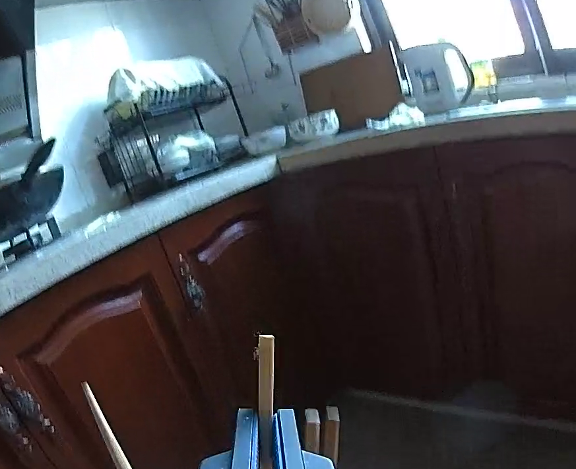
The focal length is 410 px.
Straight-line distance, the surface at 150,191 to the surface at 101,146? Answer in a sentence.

A string stretched from the surface at 150,191 to the surface at 101,146 would measure 0.24 m.

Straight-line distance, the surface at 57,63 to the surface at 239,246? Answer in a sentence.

A string stretched from the surface at 57,63 to the surface at 239,246 would measure 0.92 m.

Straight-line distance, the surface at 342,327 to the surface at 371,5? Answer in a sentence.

A string stretched from the surface at 342,327 to the surface at 371,5 would measure 1.17 m.

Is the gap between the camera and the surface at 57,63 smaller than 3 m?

Yes.

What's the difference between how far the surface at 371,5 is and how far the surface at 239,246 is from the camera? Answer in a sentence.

Subtracting the depth of the surface at 239,246 from that of the surface at 371,5 gives 0.41 m.

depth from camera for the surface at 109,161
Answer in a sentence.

From where the picture was taken, the surface at 109,161 is about 1.22 m away.

